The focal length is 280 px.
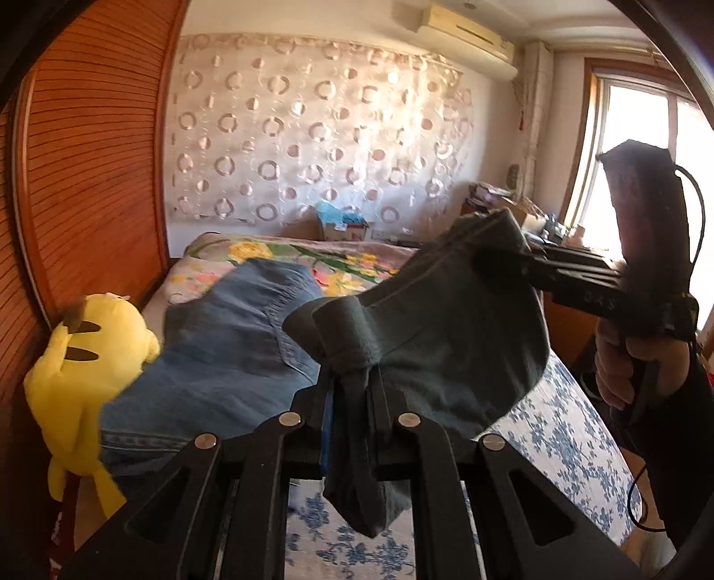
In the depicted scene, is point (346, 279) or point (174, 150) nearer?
point (346, 279)

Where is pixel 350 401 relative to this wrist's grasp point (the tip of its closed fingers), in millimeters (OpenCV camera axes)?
(0, 2, -33)

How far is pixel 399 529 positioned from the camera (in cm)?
18.7

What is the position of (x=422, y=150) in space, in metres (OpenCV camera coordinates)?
(0.521, -1.087, 1.744)

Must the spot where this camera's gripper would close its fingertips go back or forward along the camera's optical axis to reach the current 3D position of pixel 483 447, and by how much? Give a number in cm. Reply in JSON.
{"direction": "back", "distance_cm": 6.9}

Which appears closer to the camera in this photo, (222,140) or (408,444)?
(408,444)

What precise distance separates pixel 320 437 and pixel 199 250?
1.18m

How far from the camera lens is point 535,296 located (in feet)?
0.53

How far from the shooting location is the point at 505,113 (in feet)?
5.30

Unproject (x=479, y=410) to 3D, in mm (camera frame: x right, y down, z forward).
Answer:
(80, 67, 149)

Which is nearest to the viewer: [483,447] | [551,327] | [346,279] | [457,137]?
[483,447]

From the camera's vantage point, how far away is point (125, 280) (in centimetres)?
66.7

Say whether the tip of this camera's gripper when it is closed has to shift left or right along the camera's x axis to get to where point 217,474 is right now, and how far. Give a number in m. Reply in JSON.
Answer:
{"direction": "left", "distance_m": 0.034}

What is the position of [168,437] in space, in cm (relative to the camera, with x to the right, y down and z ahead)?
(-10.9, 8.1, 12.4)

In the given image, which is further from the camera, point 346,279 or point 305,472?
point 346,279

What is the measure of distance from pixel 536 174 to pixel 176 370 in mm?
2362

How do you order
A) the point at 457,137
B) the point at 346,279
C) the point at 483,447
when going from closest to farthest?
the point at 483,447
the point at 346,279
the point at 457,137

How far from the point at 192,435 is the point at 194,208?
1.99 m

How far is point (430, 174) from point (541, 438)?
196.4 centimetres

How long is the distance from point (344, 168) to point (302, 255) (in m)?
0.94

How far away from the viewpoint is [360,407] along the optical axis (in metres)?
0.10

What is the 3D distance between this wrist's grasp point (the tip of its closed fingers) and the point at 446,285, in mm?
78

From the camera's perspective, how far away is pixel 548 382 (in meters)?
0.37

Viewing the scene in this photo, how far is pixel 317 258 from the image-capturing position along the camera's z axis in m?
1.20

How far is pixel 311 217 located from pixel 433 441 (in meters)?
1.97

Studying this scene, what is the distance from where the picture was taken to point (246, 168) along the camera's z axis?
1619 millimetres

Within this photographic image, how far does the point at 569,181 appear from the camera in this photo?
53.23 inches
